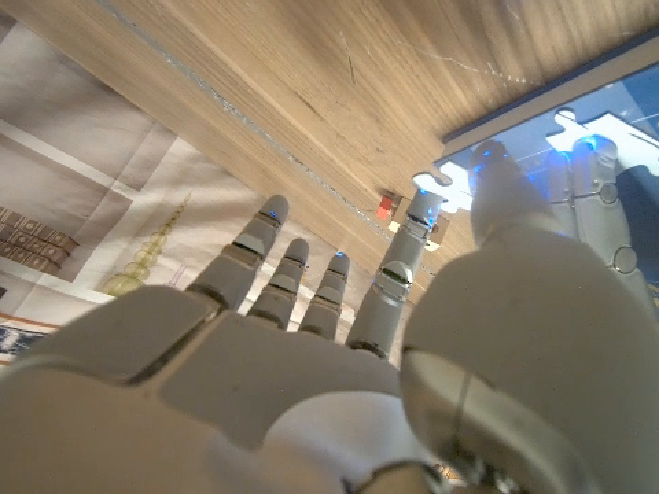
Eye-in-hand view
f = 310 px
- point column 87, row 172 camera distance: 51.8cm.
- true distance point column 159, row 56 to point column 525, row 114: 35.6cm.
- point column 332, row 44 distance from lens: 20.4cm.
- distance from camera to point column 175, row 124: 51.1cm.
